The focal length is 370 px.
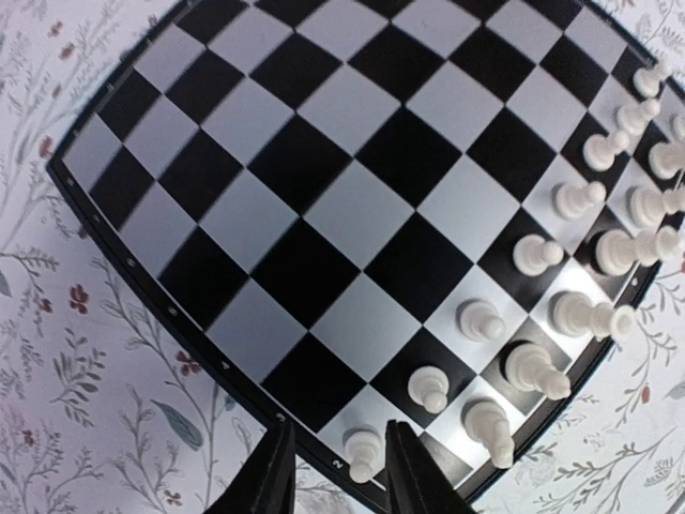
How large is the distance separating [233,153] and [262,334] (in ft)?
0.25

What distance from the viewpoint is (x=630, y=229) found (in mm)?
130

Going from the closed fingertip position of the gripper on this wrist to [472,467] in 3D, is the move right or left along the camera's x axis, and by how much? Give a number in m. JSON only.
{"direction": "right", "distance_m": 0.057}

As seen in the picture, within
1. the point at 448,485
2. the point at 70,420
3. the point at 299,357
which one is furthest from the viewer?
the point at 70,420

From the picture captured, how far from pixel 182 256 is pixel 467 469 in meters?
0.15

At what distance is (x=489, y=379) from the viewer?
133 millimetres

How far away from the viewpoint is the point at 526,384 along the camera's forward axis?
122mm

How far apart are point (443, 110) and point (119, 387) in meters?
0.21

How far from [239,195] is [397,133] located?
7.0 centimetres

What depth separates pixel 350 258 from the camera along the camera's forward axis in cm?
14.1

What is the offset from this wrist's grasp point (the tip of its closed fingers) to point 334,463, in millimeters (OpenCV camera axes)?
(-2, 37, 43)

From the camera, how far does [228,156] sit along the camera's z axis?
0.15 meters

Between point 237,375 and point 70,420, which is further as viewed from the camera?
point 70,420

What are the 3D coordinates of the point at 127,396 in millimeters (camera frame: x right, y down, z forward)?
(-114, 78, 164)

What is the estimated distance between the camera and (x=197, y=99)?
0.15 meters

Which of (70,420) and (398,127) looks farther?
(70,420)

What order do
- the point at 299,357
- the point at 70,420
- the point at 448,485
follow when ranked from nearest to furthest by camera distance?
the point at 448,485
the point at 299,357
the point at 70,420

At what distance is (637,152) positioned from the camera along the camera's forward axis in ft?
0.43

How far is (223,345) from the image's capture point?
14.4cm

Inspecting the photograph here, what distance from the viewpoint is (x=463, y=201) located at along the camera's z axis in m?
0.14

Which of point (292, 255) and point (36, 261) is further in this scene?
point (36, 261)

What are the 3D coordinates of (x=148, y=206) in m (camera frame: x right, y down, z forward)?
(-0.087, -0.021, 0.151)

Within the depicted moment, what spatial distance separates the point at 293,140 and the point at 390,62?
55mm

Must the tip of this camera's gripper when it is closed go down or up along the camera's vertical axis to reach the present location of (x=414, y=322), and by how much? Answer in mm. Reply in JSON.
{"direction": "up", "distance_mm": 24}

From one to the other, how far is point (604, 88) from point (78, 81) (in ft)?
1.00

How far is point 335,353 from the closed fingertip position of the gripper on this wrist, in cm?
4.7

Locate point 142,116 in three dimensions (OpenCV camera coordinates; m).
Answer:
(-0.097, -0.067, 0.154)
